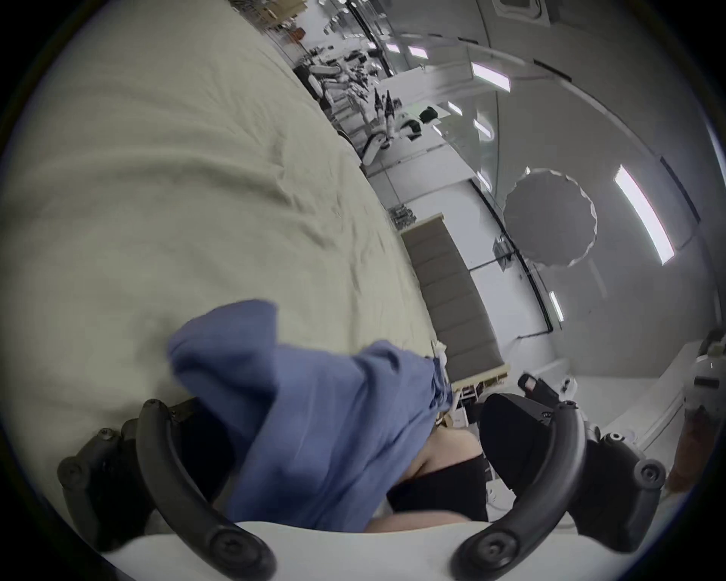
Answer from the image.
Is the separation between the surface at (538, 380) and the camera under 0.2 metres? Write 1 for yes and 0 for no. 0
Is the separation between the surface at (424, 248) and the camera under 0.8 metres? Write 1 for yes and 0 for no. 0
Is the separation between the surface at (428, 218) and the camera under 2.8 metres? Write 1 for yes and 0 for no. 1
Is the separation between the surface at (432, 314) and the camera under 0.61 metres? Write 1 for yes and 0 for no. 0
